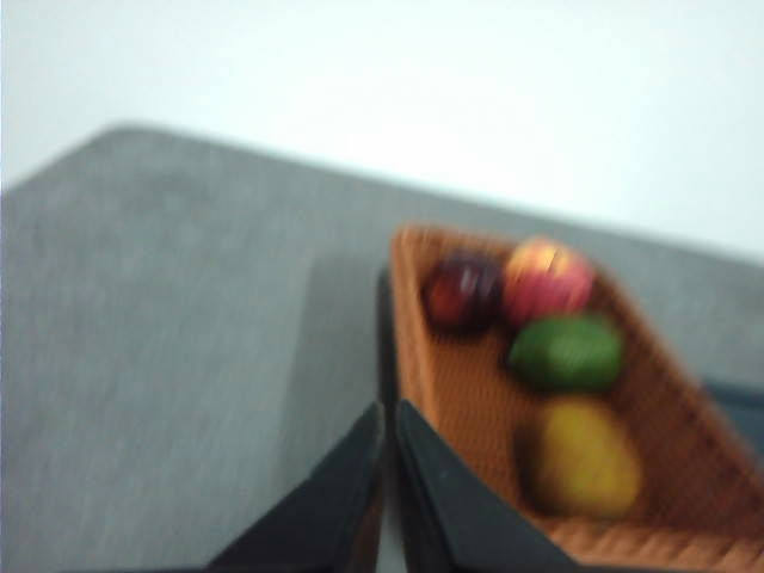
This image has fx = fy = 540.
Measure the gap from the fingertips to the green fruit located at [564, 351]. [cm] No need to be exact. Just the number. 27
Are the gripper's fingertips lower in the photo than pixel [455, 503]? no
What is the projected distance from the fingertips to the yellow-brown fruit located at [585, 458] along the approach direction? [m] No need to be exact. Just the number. 0.12
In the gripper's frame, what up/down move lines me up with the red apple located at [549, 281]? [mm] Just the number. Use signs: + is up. -66
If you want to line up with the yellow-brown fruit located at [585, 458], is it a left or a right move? right
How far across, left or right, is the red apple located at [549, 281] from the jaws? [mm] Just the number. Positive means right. 117
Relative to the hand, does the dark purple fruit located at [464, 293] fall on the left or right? right
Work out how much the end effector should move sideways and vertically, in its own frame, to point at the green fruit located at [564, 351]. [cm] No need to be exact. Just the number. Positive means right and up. [11, -10]
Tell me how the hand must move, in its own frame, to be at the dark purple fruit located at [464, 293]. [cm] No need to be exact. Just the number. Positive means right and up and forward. [5, -7, 26]
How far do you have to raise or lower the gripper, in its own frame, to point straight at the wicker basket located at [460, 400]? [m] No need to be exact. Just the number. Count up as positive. -0.13
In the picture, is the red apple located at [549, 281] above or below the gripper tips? above
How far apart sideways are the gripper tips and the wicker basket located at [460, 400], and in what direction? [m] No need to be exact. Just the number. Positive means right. 0.05
